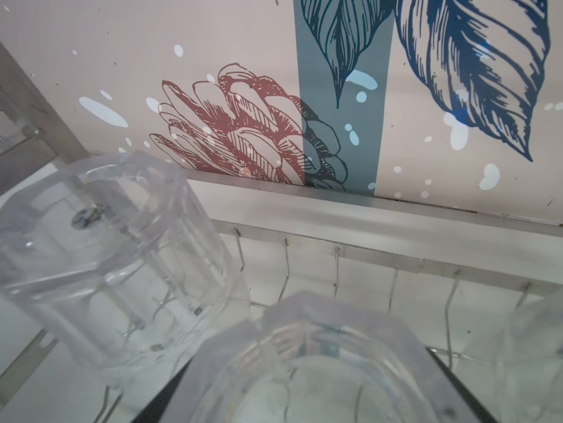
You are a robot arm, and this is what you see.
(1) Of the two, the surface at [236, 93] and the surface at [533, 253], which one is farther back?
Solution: the surface at [236, 93]
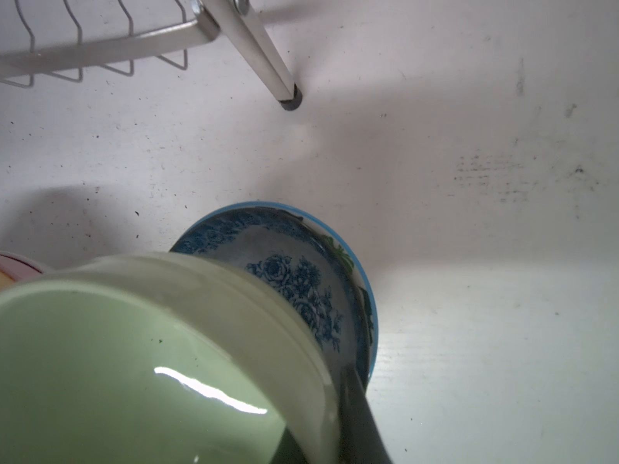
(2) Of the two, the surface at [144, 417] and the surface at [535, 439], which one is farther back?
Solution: the surface at [535, 439]
